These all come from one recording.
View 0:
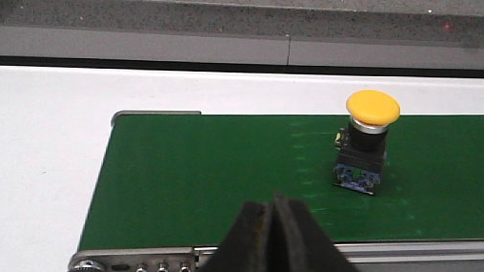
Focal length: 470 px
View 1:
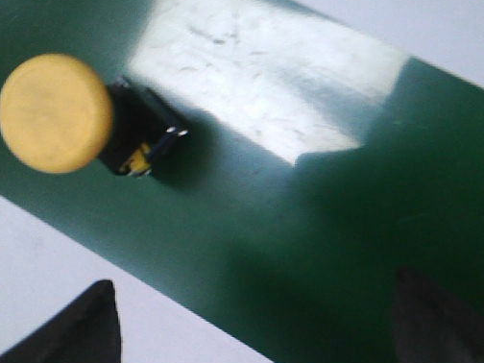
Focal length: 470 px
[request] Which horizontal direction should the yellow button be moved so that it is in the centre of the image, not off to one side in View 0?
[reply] left
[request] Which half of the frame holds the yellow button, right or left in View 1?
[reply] left
